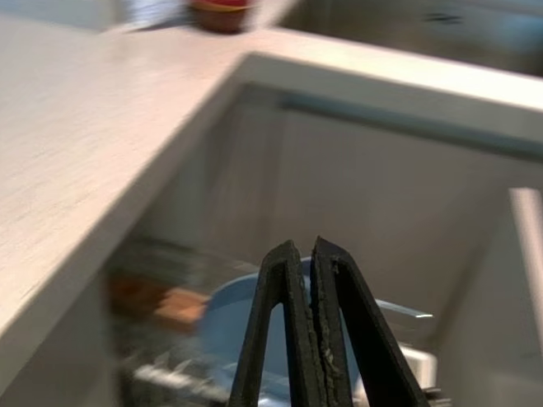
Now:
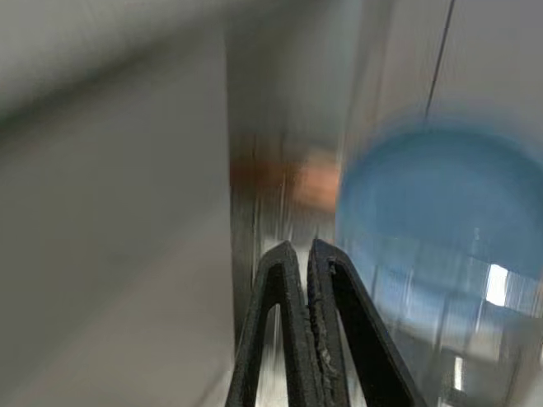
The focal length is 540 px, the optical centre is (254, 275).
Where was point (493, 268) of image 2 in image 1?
hidden
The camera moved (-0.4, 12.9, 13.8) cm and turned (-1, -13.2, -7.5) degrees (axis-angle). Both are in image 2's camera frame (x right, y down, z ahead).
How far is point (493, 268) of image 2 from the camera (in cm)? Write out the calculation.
Match in image 1: hidden, so can't triangulate
Estimated depth ≈ 50.3 cm
